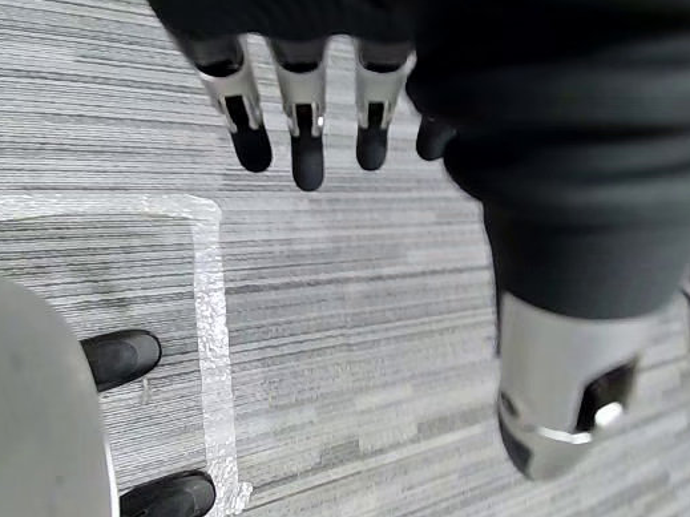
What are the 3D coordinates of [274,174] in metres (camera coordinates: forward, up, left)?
(0.603, 0.127, 0.105)

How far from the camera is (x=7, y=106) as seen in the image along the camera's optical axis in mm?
474

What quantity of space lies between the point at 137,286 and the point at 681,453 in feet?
4.232

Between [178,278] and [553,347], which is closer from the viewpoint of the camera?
[553,347]

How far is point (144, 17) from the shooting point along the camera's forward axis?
54.6 centimetres

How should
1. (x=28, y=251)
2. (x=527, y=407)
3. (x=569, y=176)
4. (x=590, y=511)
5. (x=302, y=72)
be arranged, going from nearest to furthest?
(x=569, y=176) → (x=527, y=407) → (x=302, y=72) → (x=28, y=251) → (x=590, y=511)

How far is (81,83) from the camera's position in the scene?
1.667ft

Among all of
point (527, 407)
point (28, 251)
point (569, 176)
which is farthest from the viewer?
point (28, 251)

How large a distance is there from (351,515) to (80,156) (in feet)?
2.035

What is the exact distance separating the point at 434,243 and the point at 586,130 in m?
0.686

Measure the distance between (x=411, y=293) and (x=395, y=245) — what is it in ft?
0.285

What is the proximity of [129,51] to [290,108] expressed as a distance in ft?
1.702

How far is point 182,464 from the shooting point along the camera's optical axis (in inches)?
20.20

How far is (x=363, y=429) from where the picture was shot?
2.040 feet

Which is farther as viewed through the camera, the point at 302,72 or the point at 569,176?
the point at 302,72

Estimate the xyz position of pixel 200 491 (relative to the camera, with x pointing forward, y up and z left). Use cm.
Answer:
(51.1, -29.4, 18.3)

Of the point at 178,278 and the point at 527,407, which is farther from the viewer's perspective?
the point at 178,278

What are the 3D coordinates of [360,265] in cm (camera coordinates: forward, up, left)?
(64.9, -1.0, -2.7)

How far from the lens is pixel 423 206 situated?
71.6cm

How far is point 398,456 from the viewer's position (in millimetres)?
642

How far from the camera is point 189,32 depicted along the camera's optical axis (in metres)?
0.078

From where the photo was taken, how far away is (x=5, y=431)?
0.164 m

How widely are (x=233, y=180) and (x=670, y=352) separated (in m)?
1.147
